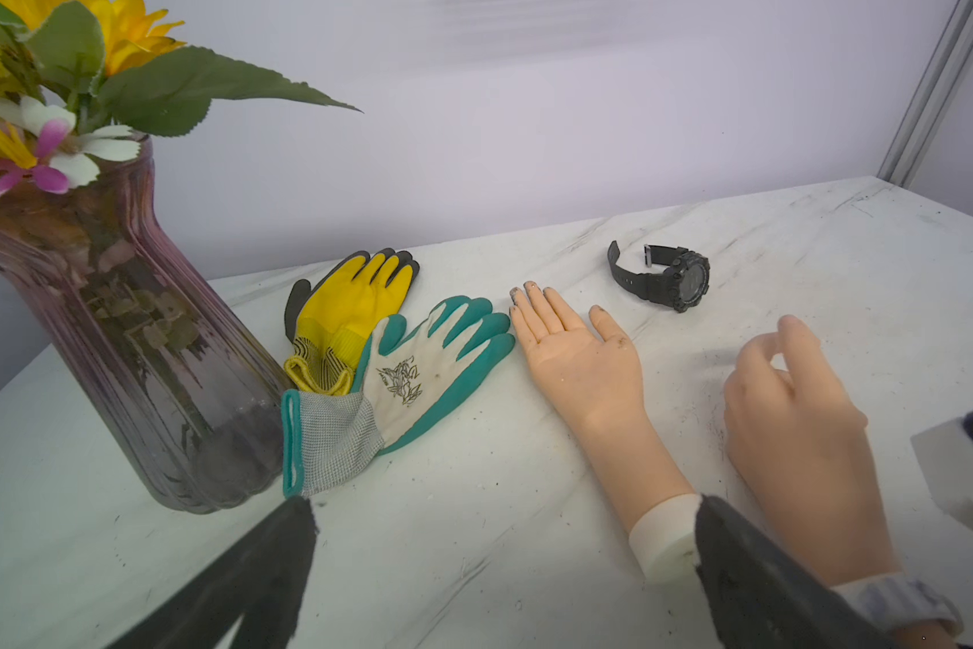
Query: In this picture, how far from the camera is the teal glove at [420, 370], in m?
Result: Its depth is about 0.330m.
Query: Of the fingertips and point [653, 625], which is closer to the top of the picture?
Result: The fingertips are closer to the top edge than point [653, 625].
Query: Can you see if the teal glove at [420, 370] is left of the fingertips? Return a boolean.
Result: True
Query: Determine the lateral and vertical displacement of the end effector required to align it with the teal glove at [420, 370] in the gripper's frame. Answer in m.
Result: It's 0.076m left and 0.112m down.
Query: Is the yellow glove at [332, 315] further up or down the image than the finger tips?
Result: In the image, the yellow glove at [332, 315] appears further up.
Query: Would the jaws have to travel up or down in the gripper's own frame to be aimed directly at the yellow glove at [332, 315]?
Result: Shift down.
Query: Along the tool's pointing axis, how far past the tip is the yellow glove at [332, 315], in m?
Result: 0.285m along the approach axis.
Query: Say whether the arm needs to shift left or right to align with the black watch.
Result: That's right.
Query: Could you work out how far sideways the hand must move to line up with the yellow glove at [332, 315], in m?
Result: Should be 0.181m left.
